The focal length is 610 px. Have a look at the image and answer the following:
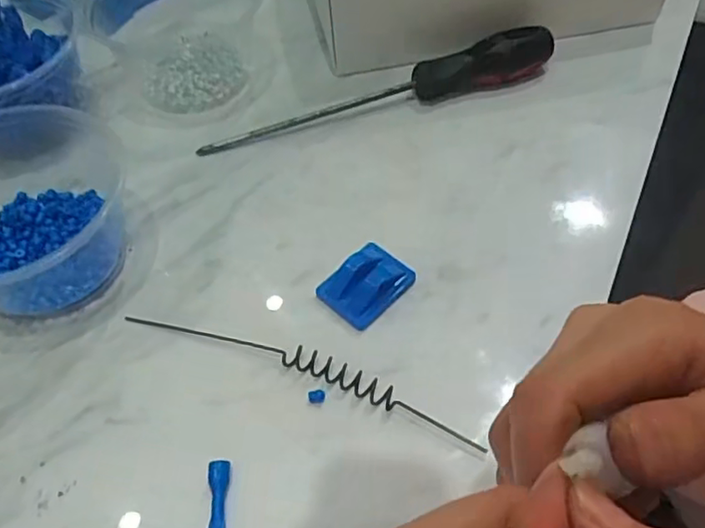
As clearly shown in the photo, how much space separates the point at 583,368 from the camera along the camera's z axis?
0.155 meters

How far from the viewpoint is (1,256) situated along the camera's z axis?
330 mm

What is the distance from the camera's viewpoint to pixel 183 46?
429 millimetres

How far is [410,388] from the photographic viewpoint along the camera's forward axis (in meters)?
0.284

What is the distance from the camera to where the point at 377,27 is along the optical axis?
401mm

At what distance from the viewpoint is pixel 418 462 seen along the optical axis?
0.265 meters

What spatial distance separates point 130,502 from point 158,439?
0.029 metres

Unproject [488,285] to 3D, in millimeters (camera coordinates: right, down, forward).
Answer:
(73, 12, 323)

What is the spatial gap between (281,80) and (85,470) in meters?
0.274

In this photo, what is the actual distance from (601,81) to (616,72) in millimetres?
16

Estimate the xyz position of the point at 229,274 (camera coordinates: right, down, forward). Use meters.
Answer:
(-0.066, 0.006, 0.331)

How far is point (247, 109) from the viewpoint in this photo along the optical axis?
40.7 centimetres

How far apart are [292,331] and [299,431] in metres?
0.051

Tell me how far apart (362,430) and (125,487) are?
0.353 ft

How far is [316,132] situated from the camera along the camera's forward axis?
39.0 cm

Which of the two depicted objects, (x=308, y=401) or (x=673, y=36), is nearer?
(x=308, y=401)

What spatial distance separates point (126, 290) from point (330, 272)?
11.0 centimetres

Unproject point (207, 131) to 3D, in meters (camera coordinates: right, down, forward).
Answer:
(-0.093, -0.085, 0.395)

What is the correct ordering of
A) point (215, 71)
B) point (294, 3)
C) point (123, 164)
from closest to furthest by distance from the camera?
point (123, 164) → point (215, 71) → point (294, 3)

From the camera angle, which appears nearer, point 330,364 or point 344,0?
point 330,364

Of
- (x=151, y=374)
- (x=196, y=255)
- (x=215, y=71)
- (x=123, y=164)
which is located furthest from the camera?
(x=215, y=71)

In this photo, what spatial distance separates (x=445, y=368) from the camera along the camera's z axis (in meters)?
0.294

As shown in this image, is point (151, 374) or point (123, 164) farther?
point (123, 164)
